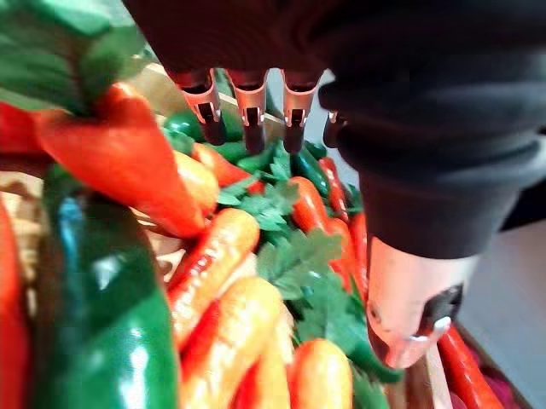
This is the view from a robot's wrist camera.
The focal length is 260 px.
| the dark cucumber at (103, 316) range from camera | 10.2cm |
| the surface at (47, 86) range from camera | 9.9cm |
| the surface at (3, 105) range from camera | 14.1cm |
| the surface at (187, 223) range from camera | 19.4cm |
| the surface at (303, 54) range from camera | 6.7cm |
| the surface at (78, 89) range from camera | 10.2cm |
